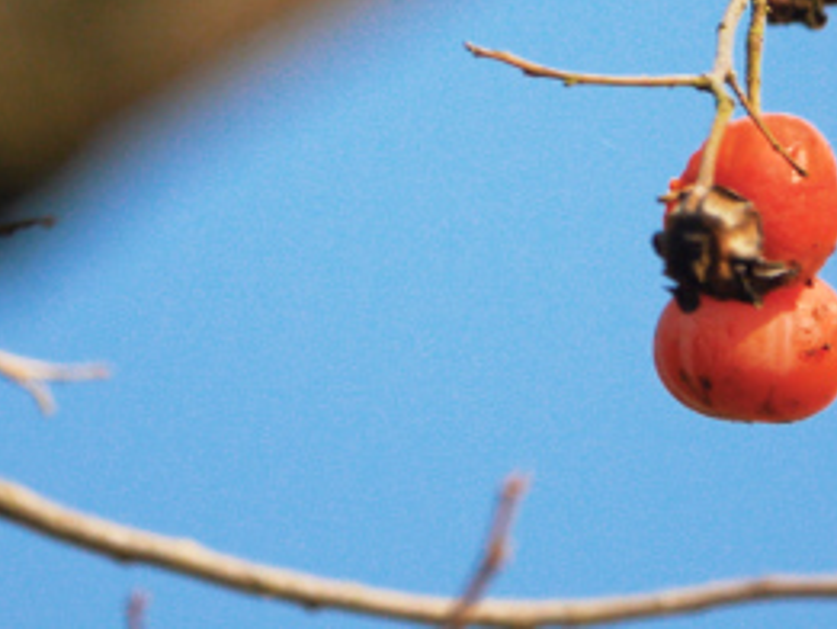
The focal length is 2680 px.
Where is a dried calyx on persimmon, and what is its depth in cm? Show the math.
Location: (716, 248)
Edge pixels: (665, 200), (768, 293)
Apparent size = sqrt((768 - 665)**2 + (293 - 200)**2) = 139 px
Actual size ~ 3.5 cm
Depth = focal length * actual size / apparent size = 2680 * 3.5 / 139 = 67.5 cm
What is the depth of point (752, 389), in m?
0.744
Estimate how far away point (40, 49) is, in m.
0.440
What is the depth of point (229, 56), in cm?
44.0
